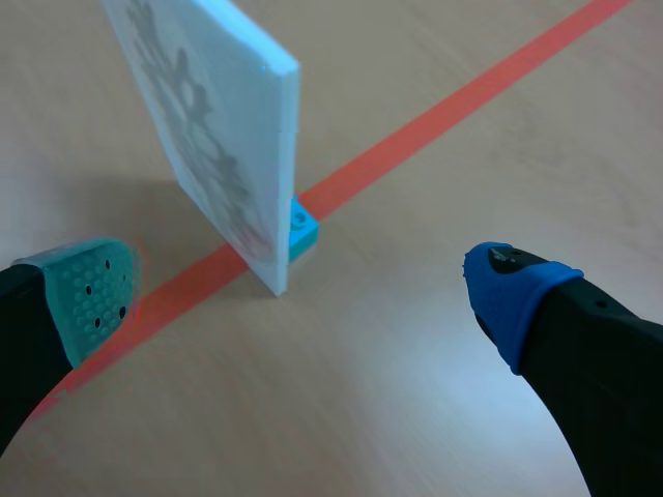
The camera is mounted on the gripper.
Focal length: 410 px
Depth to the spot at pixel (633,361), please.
About 62 millimetres.

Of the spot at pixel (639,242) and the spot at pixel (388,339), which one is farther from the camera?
The spot at pixel (639,242) lies farther out.

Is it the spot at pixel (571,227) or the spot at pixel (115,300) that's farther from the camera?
I'd go with the spot at pixel (571,227).

